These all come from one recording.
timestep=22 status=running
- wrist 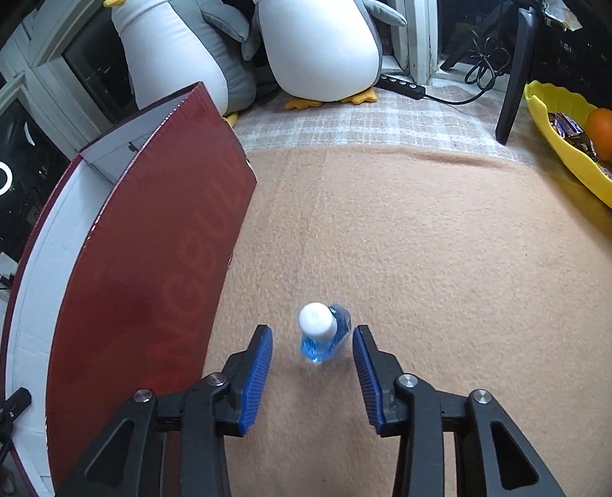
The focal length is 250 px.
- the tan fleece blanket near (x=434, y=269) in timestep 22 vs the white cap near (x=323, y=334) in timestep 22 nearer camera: The white cap.
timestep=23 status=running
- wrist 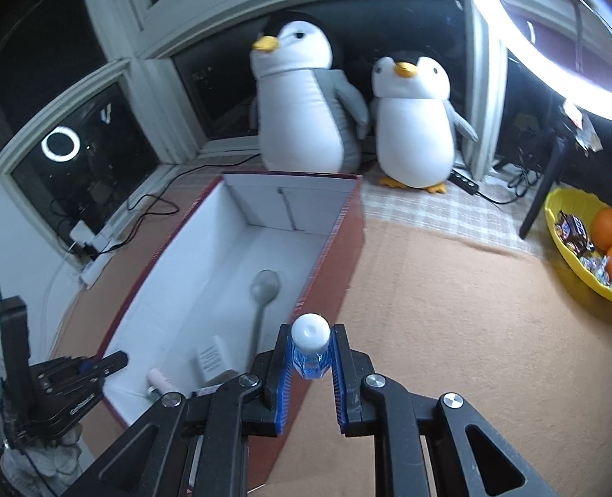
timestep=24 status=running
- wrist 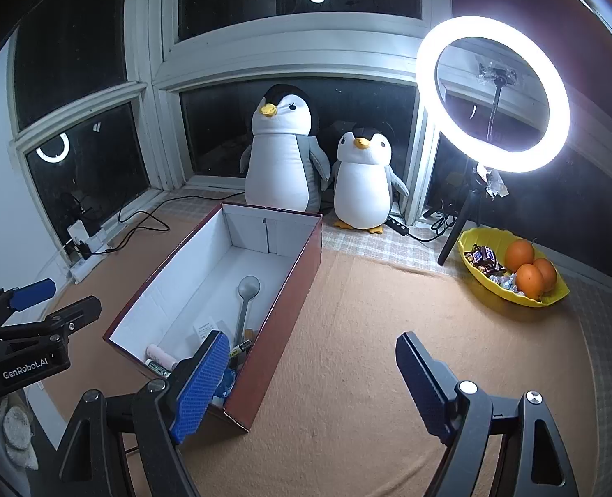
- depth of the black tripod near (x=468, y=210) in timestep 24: 40.7 cm.
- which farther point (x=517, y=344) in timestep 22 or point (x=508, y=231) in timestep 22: Point (x=508, y=231) in timestep 22.
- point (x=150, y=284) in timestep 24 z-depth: 29.7 cm.
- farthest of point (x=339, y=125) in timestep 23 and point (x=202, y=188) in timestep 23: Point (x=202, y=188) in timestep 23.
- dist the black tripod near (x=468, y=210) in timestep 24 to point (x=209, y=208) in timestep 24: 60.1 cm.
